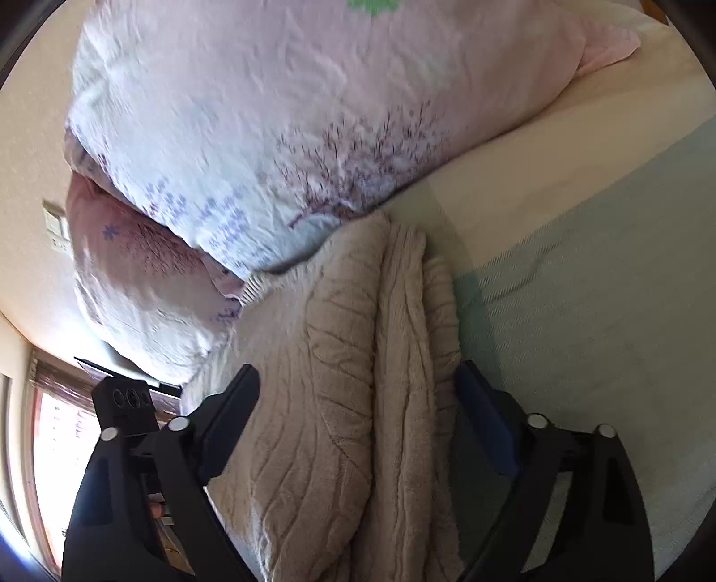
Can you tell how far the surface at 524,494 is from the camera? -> Depth: 4.3 centimeters.
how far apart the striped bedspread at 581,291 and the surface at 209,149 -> approx 20.5 centimeters
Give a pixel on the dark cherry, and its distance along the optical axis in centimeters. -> I don't see any dark cherry in this image.
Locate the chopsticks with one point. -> I don't see any chopsticks in this image.
